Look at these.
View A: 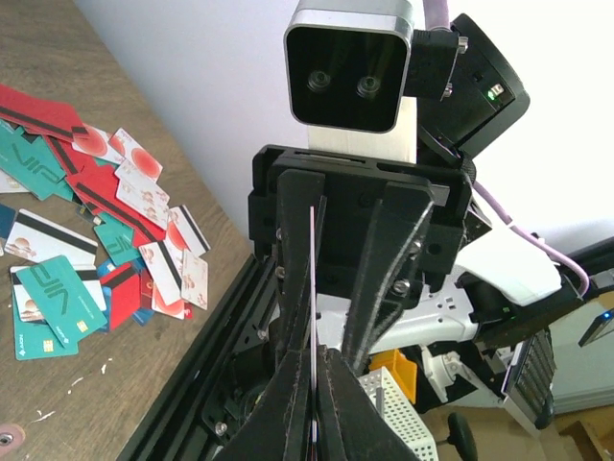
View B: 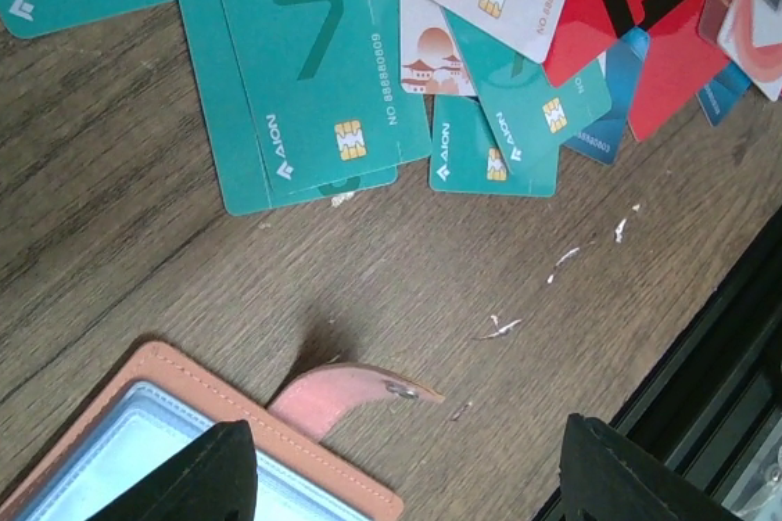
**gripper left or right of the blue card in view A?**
right

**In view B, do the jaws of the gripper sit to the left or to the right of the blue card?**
left

